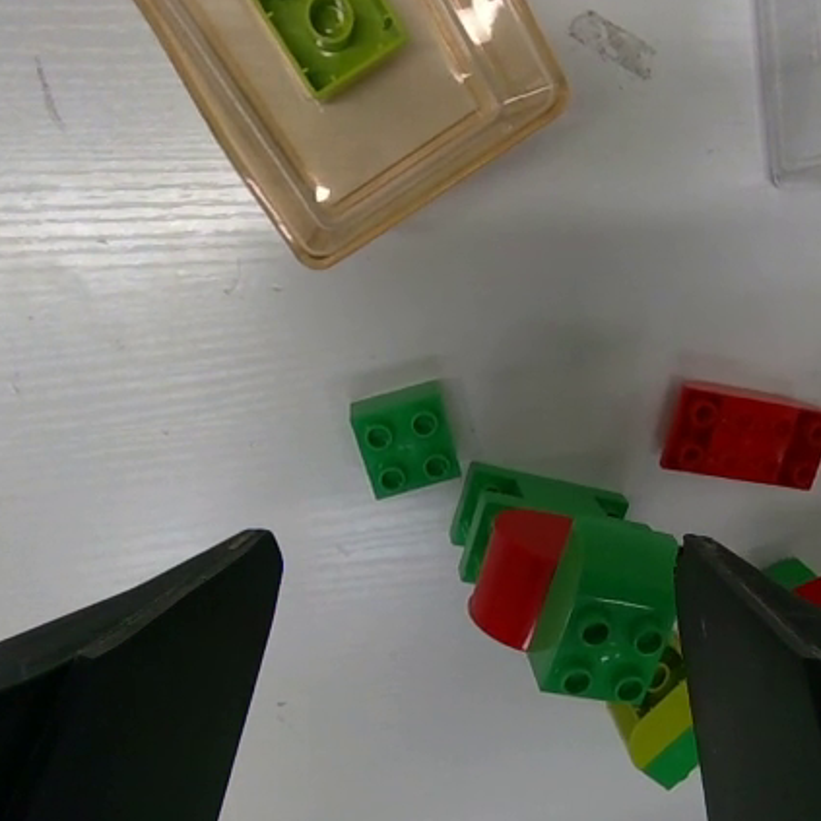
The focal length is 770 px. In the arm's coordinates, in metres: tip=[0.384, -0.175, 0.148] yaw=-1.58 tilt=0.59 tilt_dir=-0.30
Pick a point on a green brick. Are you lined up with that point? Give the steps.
Green brick: at (402, 429)
Where the gripper would land: (415, 410)
Offset right in the picture: about -0.004 m
Offset up in the picture: about -0.006 m
Picture right, in the arm's axes = (cos(yaw), sin(yaw)) = (cos(-1.58), sin(-1.58)) = (-0.009, -1.000)
Picture up, in the arm's axes = (-sin(yaw), cos(yaw)) = (1.000, -0.009)
Move = offset right * picture right + offset up * picture up = -0.004 * (-0.009, -1.000) + (-0.006) * (1.000, -0.009) = (-0.006, 0.004) m
Goal = tip + move = (0.384, -0.175) + (-0.006, 0.004) = (0.378, -0.171) m
Length of the move = sqrt((-0.006)^2 + 0.004^2) = 0.007 m
Lined up (within 0.02 m)? 0.007 < 0.02, so yes
